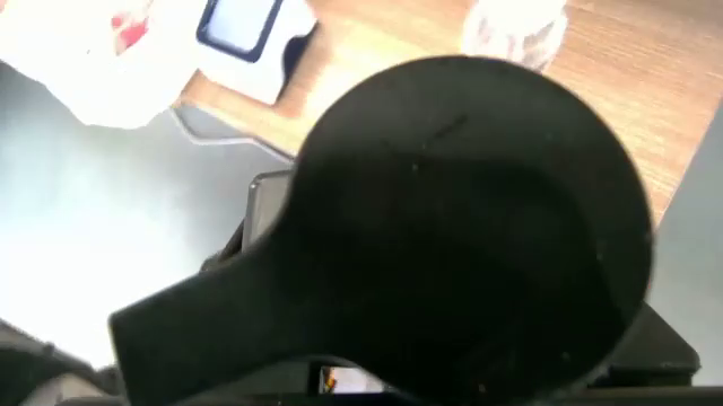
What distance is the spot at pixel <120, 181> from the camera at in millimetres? 1224 millimeters.
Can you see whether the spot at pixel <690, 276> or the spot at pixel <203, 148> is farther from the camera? The spot at pixel <203, 148>.
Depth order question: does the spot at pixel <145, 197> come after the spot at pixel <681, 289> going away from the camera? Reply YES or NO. YES.
